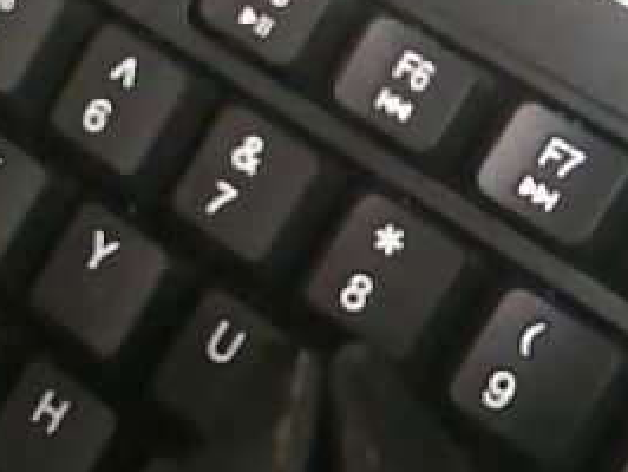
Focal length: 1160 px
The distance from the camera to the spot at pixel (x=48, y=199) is 142 millimetres.
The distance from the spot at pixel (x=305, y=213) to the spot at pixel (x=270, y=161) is 7 millimetres.
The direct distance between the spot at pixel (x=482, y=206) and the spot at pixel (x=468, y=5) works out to 23 millimetres.
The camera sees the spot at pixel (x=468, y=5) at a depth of 131 millimetres.
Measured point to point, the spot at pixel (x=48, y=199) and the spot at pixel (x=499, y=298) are 56 millimetres apart.
